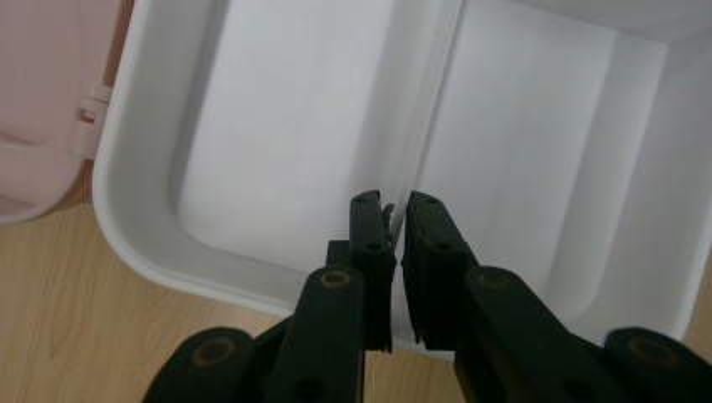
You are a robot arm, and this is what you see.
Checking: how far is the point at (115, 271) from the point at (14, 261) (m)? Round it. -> 0.06m
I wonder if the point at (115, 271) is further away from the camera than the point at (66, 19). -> yes
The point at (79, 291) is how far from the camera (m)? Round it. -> 0.22m
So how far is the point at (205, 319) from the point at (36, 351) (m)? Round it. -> 0.11m
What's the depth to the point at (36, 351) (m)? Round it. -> 0.23m
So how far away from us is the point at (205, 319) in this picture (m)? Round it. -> 0.23m
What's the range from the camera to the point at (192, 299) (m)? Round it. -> 0.23m
